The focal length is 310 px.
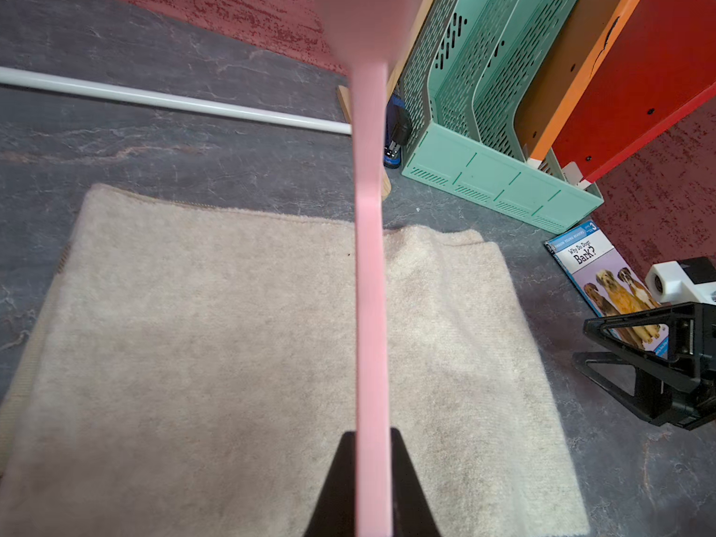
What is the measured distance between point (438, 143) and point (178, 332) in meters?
0.375

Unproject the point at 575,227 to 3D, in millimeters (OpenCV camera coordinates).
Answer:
(402, -71, 562)

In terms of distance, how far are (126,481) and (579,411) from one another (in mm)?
449

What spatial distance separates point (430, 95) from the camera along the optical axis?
0.623 meters

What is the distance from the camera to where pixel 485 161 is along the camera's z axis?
1.478 feet

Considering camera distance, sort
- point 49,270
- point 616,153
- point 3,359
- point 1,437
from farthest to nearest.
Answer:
point 616,153
point 49,270
point 3,359
point 1,437

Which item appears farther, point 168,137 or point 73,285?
point 168,137

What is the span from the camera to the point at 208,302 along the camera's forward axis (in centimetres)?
25.8

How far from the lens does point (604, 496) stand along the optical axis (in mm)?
330

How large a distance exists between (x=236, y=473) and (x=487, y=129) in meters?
0.606

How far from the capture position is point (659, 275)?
1.027ft

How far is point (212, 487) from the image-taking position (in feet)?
0.660

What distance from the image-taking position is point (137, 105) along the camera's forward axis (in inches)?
14.39

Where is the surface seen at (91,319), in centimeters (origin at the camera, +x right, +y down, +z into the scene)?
(-18.1, 3.3, 22.4)

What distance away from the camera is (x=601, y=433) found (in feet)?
1.216

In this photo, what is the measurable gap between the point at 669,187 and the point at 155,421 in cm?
84.7

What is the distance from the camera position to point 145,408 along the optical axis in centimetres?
21.1

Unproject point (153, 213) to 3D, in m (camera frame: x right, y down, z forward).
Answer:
(-0.174, -0.044, 0.276)

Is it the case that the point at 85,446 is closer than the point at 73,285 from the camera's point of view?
Yes

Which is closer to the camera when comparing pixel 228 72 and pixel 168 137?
pixel 168 137

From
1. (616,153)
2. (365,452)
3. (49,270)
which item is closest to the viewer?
(365,452)

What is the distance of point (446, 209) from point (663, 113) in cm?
30.1

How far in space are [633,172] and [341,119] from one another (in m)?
0.618
